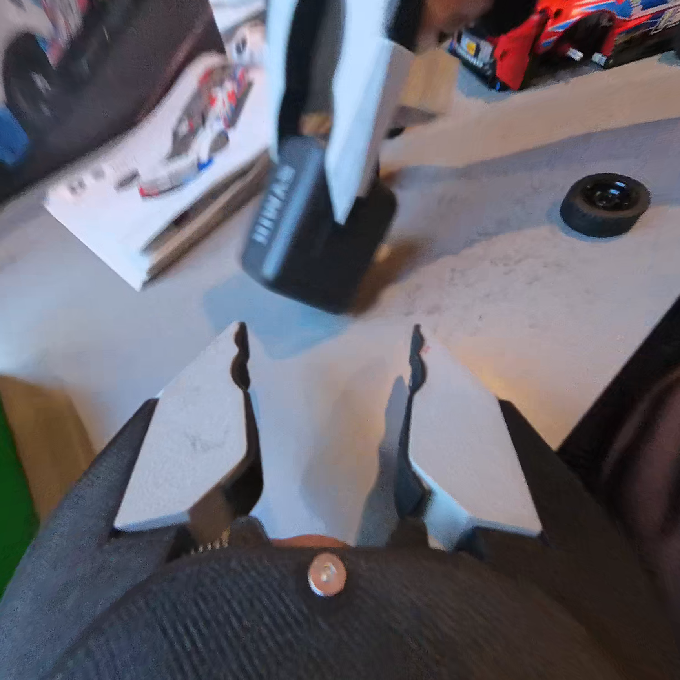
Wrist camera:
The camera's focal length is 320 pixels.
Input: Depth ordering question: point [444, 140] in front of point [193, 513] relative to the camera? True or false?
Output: False
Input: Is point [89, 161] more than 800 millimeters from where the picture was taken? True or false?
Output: False
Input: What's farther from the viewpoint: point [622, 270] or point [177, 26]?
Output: Point [177, 26]
